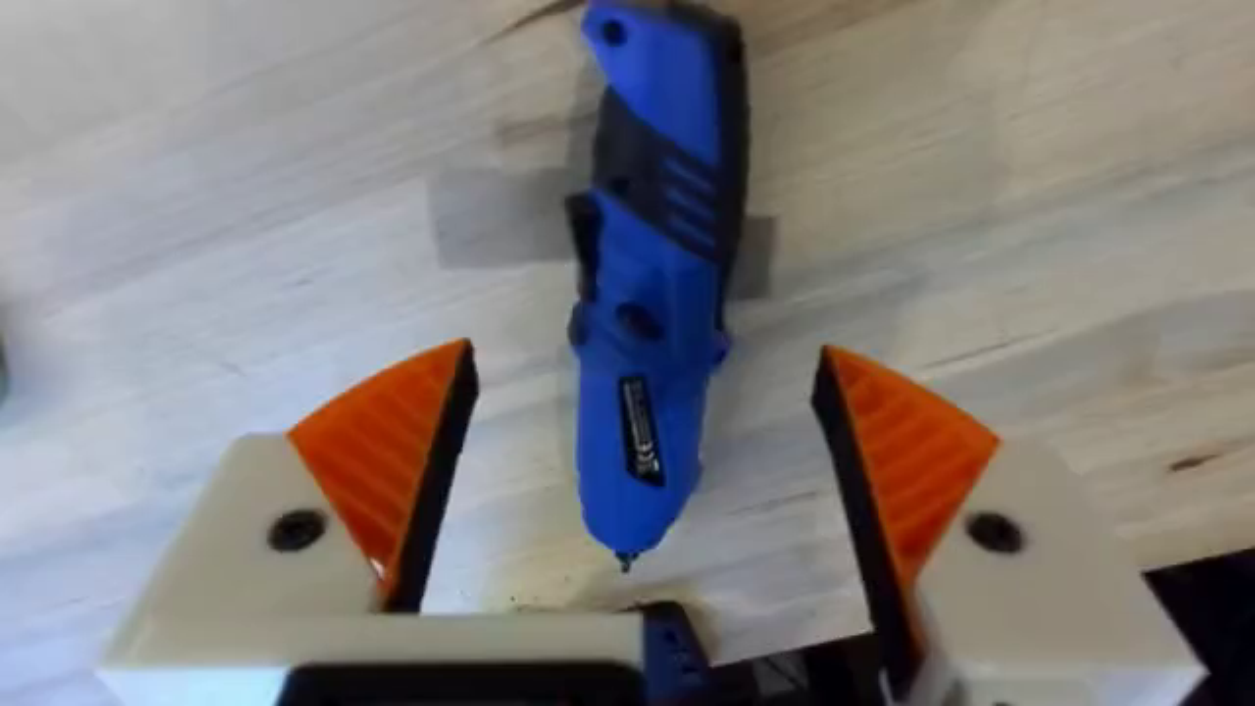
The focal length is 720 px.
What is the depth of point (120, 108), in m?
0.222
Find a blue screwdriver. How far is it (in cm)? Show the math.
Location: (652, 295)
Endpoints: (578, 280), (723, 292)
Size in pixels = √((723 − 578)² + (292 − 280)²) = 145 px
Actual size ≈ 4.7 cm
Depth = focal length × actual size / size in pixels = 720 × 4.7 / 145 = 23.3 cm
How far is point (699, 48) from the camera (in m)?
0.186
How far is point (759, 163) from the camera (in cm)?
24.1
